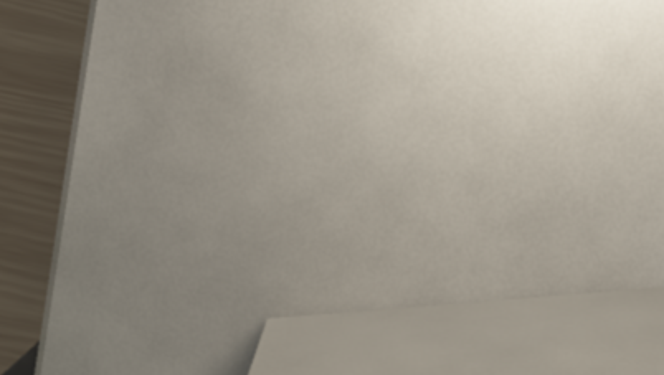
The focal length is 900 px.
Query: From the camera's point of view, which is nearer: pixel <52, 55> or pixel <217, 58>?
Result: pixel <217, 58>
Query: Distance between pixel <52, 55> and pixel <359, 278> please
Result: 96.5 cm
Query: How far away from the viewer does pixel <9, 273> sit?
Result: 113.9 cm
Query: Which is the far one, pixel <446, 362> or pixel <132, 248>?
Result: pixel <132, 248>
